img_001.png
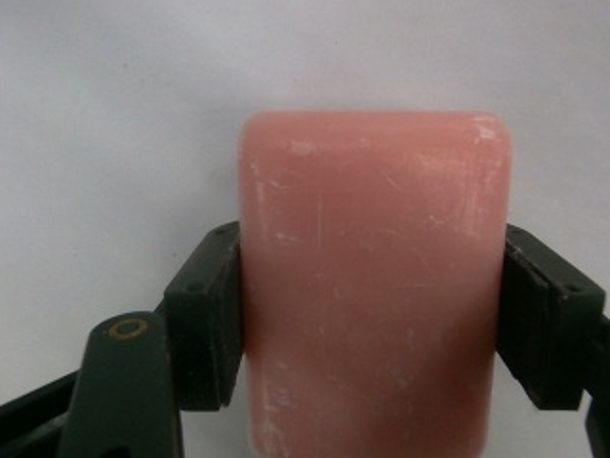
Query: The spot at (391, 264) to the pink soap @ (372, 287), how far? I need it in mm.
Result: Roughly 6 millimeters.
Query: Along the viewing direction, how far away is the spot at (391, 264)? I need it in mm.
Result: Roughly 75 millimeters.
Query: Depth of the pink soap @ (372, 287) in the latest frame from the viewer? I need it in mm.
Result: Roughly 76 millimeters.
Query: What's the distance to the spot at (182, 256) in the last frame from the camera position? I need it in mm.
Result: Roughly 108 millimeters.
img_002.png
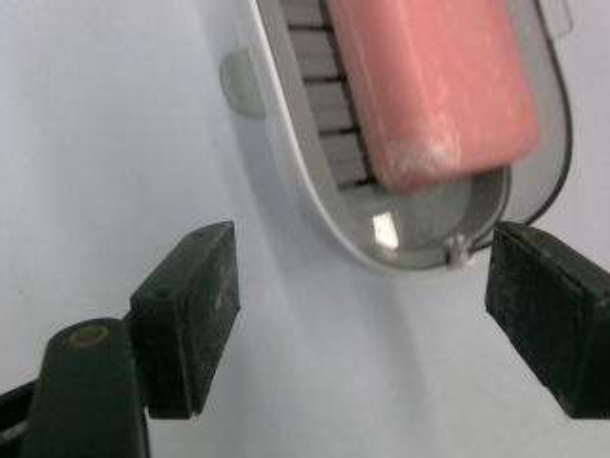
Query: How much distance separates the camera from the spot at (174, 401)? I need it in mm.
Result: Roughly 72 millimeters.
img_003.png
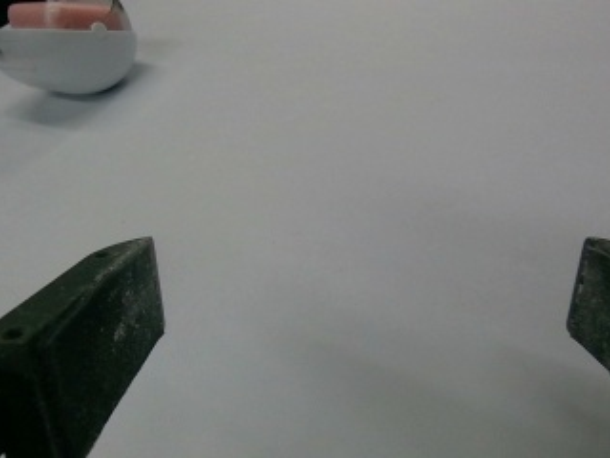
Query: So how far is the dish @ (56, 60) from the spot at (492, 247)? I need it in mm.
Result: Roughly 313 millimeters.
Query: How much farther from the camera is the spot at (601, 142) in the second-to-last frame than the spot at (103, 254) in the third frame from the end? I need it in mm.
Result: 54 millimeters.
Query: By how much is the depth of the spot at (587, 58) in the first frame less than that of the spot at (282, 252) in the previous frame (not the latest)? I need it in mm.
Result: 72 millimeters.
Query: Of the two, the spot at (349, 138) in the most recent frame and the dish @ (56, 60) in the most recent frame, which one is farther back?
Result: The dish @ (56, 60) in the most recent frame.
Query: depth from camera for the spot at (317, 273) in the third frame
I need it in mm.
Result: Roughly 153 millimeters.
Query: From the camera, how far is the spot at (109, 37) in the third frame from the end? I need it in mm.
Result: Roughly 99 millimeters.
